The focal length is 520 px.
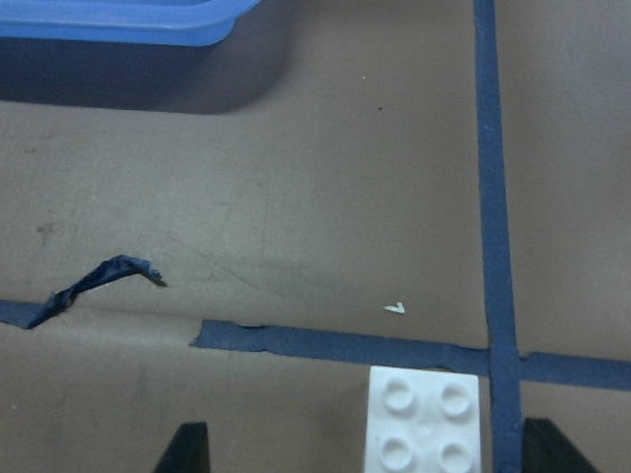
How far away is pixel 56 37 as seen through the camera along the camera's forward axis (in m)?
0.215

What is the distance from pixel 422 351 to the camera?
17.6 centimetres

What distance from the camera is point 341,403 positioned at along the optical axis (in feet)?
0.554

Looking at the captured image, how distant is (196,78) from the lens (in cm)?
23.5

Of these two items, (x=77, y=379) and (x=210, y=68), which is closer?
(x=77, y=379)

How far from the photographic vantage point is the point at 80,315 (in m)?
0.186

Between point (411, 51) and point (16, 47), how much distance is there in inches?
7.32

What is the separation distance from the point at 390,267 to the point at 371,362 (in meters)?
0.037

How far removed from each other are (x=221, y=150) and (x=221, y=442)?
0.115m

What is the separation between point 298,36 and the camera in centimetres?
24.7

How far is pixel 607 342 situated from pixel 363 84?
0.143 m

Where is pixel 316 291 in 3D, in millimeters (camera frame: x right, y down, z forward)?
(0, 20, 187)

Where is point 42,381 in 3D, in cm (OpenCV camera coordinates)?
(-9.2, 4.9, 17.5)

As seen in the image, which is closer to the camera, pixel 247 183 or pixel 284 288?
pixel 284 288

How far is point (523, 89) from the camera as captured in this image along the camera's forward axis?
22.9cm

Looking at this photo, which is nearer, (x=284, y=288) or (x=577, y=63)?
(x=284, y=288)

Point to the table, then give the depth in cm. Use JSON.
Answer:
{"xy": [300, 203], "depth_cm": 20.5}

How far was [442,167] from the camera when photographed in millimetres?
211

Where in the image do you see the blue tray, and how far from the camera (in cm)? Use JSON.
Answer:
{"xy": [101, 24], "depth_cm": 20.6}
